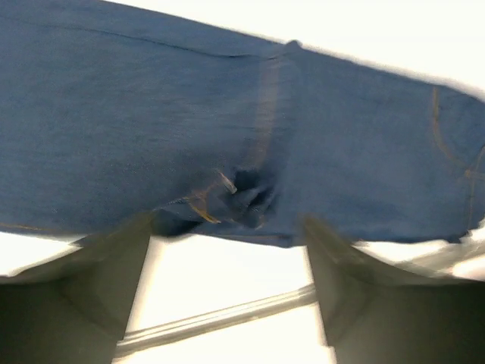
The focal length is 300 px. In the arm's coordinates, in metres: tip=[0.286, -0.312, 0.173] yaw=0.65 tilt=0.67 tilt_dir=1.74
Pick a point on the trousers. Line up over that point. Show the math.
Trousers: at (242, 114)
Spot straight below the gripper: (178, 157)
Offset right in the image ≈ 0.065 m
Offset up in the image ≈ 0.040 m
Image right, in the arm's axes = (cos(yaw), sin(yaw)) = (cos(0.65), sin(0.65)) = (0.796, 0.605)
Image up, in the arm's axes = (-sin(yaw), cos(yaw)) = (-0.605, 0.796)
Move = offset right * image right + offset up * image up = 0.065 * (0.796, 0.605) + 0.040 * (-0.605, 0.796) = (0.028, 0.071) m
Goal = tip + move = (0.286, -0.312) + (0.028, 0.071) = (0.314, -0.241) m
Length of the move = sqrt(0.028^2 + 0.071^2) = 0.076 m
Lined up before moving (within 0.02 m)? 0.076 >= 0.02, so no
